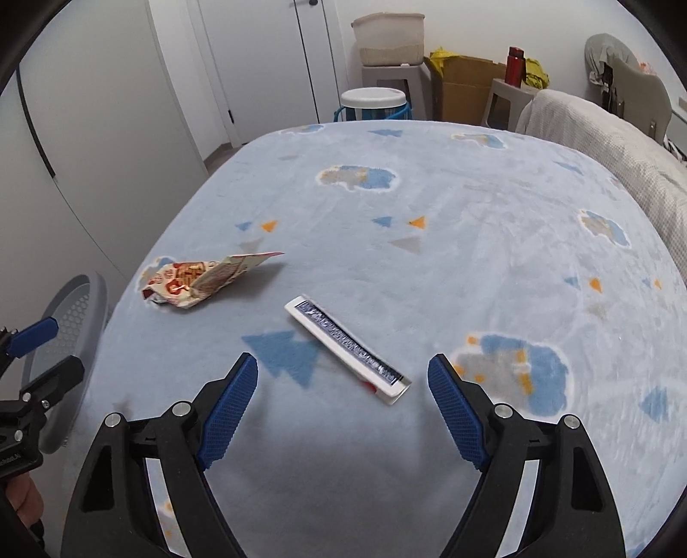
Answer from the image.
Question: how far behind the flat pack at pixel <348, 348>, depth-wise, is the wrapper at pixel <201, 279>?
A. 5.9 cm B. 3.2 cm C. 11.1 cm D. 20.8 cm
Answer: B

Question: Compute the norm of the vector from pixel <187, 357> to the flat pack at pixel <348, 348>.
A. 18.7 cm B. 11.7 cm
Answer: B

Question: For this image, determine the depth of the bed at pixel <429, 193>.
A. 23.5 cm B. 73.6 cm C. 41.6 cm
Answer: A

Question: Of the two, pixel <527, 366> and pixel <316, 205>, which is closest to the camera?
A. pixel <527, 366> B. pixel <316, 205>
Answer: A

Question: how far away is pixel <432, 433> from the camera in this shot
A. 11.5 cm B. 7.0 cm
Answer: A

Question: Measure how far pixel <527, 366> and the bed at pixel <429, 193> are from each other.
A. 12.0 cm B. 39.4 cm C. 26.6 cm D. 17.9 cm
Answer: D

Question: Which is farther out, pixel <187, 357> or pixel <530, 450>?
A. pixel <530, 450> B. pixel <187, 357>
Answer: B

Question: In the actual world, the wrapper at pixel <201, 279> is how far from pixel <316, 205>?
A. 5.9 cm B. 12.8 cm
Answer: B

